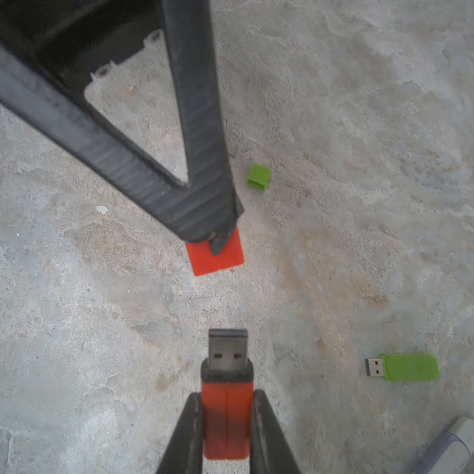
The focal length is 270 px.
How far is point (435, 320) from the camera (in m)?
0.22
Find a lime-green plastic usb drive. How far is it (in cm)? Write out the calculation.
Position in the image: (400, 367)
Opposite edges: (365, 367), (438, 367)
Size in pixels = 438 - 365 = 73 px
Physical size ≈ 5.4 cm
Depth = focal length · physical size / size in pixels = 270 · 5.4 / 73 = 20.0 cm
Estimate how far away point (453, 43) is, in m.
0.29
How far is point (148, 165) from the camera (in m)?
0.07
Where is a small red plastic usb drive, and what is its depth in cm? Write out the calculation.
Position in the image: (226, 367)
Opposite edges: (201, 394), (252, 394)
Size in pixels = 252 - 201 = 51 px
Physical size ≈ 1.6 cm
Depth = focal length · physical size / size in pixels = 270 · 1.6 / 51 = 8.5 cm
